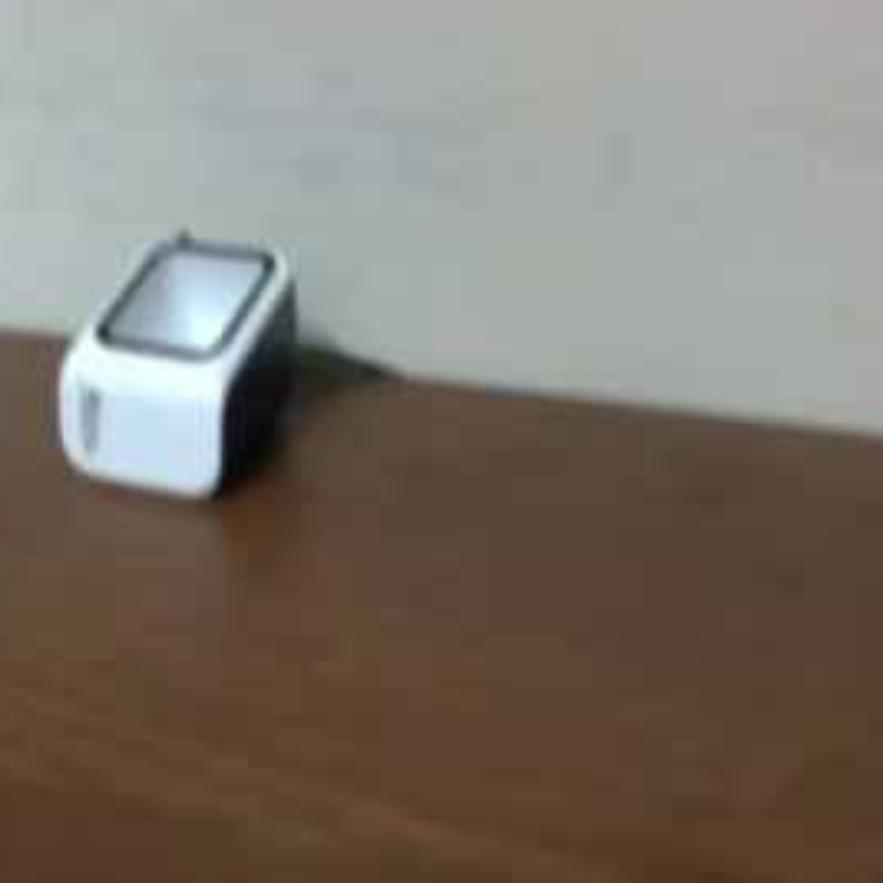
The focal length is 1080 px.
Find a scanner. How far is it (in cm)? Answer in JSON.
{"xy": [176, 368], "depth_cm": 50.5}
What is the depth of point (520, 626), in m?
0.441
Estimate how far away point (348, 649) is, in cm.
42.9
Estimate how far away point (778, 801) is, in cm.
35.9
